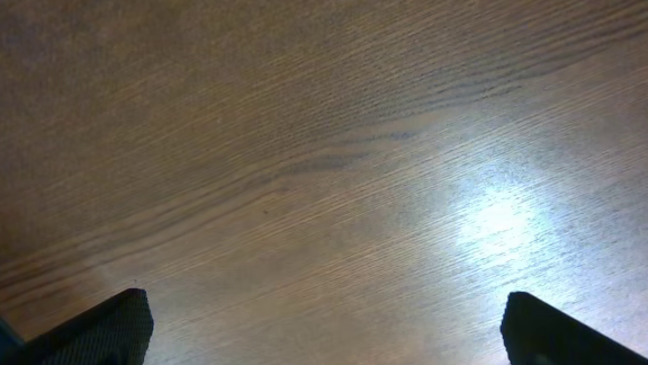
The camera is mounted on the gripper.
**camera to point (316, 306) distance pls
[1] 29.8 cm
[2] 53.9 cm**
1

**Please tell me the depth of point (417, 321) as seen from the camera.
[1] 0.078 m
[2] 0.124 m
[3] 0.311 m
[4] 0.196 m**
3

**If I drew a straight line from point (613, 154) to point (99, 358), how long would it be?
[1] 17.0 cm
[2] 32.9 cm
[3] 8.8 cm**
2

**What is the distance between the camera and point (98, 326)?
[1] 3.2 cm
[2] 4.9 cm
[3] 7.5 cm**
3

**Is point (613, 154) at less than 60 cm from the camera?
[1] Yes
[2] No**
1

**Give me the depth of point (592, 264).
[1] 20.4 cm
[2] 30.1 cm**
2

